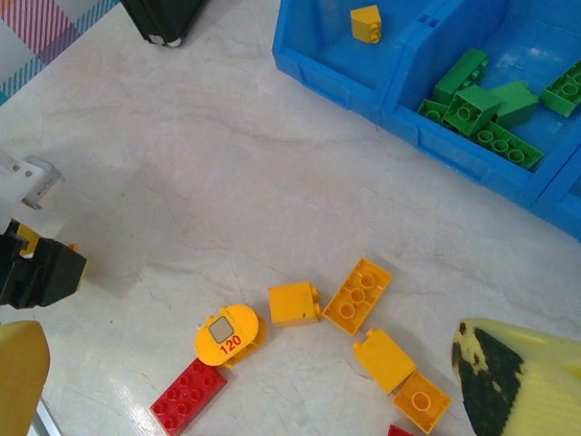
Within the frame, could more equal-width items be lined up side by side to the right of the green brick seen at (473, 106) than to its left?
no
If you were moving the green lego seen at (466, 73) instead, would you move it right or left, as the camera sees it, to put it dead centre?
left
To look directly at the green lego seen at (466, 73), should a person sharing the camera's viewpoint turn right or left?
right
